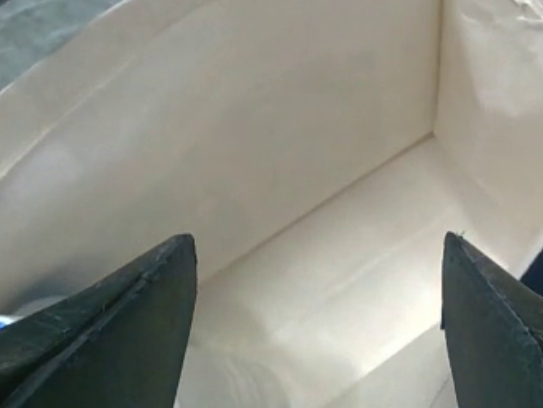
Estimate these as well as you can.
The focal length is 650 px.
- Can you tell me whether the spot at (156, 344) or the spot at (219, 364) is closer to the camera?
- The spot at (156, 344).
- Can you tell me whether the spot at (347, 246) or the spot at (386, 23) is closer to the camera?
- The spot at (386, 23).
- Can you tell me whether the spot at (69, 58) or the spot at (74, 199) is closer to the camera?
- The spot at (69, 58).
